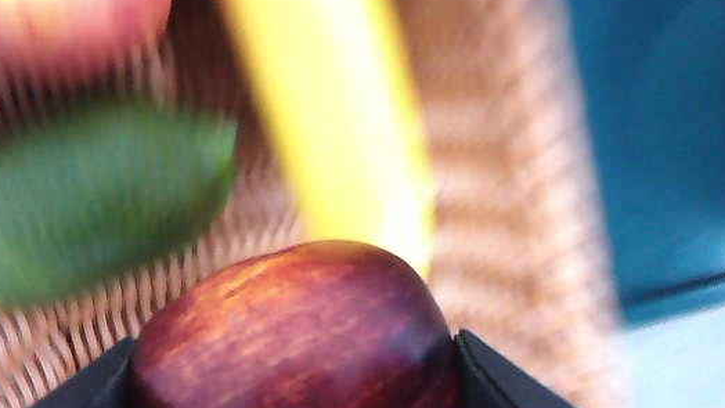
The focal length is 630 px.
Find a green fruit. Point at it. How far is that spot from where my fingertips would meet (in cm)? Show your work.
Where the fingertips would meet: at (304, 352), depth ≈ 12.3 cm
Green fruit: at (87, 197), depth ≈ 16.1 cm
Forward = object depth - fingertip depth = 16.1 - 12.3 = 3.8 cm
Right of the fingertips ≈ -5.5 cm
Down from the fingertips ≈ -3.1 cm
Distance = √(forward² + right² + down²) = √(3.8² + (-5.5)² + (-3.1)²) = 7.4 cm
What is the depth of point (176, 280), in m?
0.223
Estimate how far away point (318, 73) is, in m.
0.169
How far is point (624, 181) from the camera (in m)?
0.226
